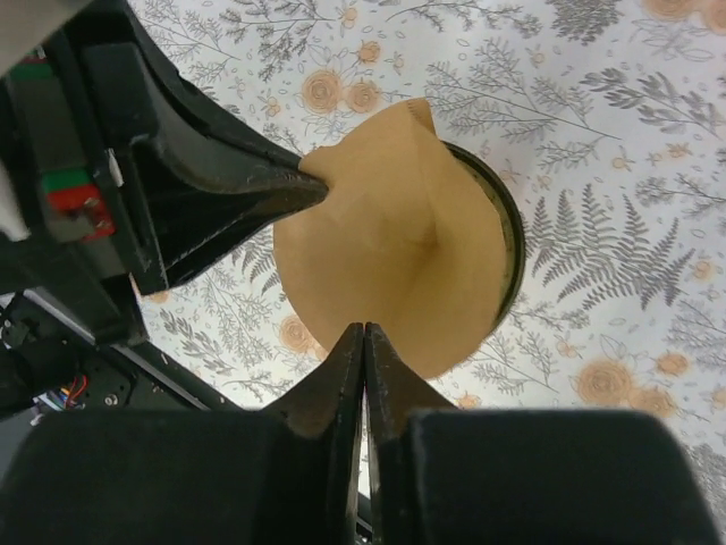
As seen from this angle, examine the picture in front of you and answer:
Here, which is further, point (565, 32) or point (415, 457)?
point (565, 32)

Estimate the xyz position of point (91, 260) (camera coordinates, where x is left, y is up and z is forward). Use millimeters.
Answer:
(68, 4, 108)

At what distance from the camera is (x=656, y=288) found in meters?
0.363

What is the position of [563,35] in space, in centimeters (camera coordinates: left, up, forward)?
(-15.8, 19.5, 35.5)

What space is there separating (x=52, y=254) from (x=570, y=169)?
37.1cm

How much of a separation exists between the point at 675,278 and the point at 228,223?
359 mm

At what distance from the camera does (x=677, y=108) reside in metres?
0.341

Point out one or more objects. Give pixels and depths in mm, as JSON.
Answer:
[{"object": "filter", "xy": [391, 256], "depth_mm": 216}]

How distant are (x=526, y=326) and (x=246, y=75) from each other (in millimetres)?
357

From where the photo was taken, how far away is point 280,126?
43.1 cm

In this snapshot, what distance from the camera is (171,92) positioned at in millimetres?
120

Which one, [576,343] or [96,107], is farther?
[576,343]

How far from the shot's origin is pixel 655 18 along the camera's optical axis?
0.337m

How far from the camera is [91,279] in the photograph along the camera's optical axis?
0.113 metres

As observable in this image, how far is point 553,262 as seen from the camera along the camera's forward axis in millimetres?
382

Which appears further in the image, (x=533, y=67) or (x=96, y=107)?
(x=533, y=67)

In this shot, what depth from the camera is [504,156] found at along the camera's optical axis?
380 mm
